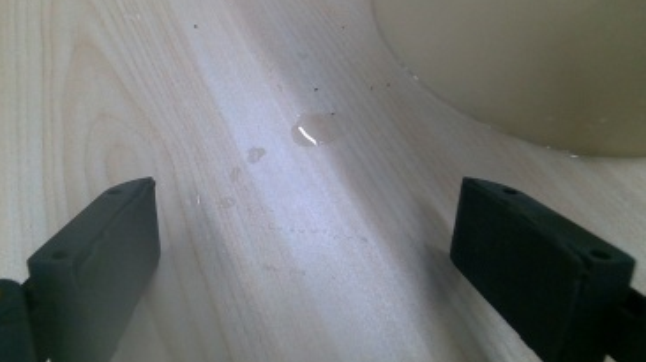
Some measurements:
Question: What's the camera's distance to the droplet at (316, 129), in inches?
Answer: 4.9 inches

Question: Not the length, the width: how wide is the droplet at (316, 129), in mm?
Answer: 16 millimeters

